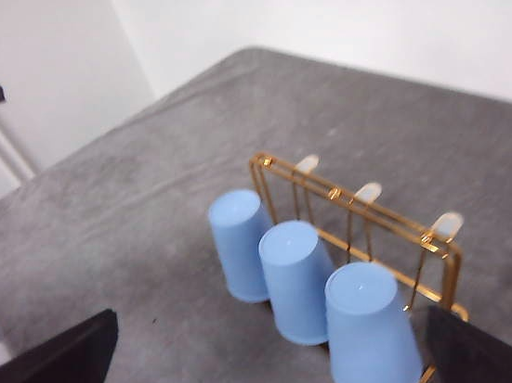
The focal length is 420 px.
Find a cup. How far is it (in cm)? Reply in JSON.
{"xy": [376, 365], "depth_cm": 33.7}
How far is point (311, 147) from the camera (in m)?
0.709
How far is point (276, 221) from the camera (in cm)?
60.9
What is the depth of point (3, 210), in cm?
77.6
